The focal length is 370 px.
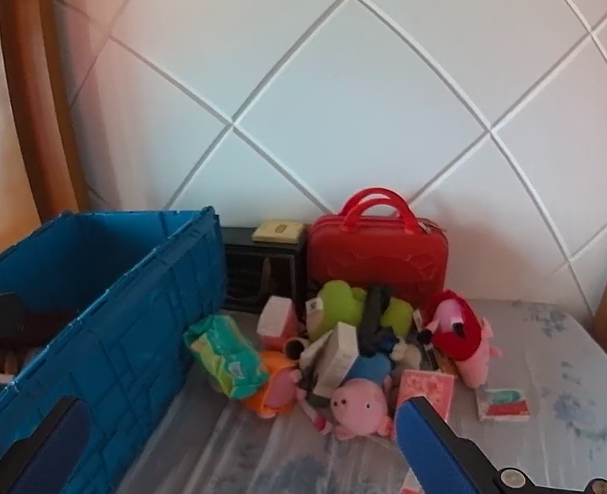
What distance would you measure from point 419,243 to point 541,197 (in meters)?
0.393

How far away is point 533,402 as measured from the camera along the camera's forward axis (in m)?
0.594

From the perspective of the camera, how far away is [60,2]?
2.287ft

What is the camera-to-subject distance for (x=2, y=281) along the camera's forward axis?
1.831 feet

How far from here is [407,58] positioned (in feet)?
2.340

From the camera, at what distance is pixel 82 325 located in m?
0.368

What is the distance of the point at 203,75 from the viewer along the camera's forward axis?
2.573 ft

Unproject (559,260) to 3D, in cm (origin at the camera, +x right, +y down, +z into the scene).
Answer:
(70.8, 1.2, 84.1)

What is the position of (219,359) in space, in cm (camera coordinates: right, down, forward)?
(-12.9, 17.6, 54.8)

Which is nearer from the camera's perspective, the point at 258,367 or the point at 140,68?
the point at 258,367

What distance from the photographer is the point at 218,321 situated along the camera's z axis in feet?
1.977

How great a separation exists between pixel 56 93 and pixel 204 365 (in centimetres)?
77.8

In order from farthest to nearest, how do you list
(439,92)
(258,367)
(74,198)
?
(74,198)
(439,92)
(258,367)

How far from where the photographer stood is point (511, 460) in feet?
1.594

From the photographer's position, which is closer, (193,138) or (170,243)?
(170,243)

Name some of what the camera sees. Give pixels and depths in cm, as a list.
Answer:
- pink pig plush [360,403]: 53.5 cm
- blue crate [126,349]: 42.1 cm
- green tissue pack [228,358]: 55.9 cm
- red case [378,259]: 72.9 cm

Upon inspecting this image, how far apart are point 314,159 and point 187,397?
584 mm

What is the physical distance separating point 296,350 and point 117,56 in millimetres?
829
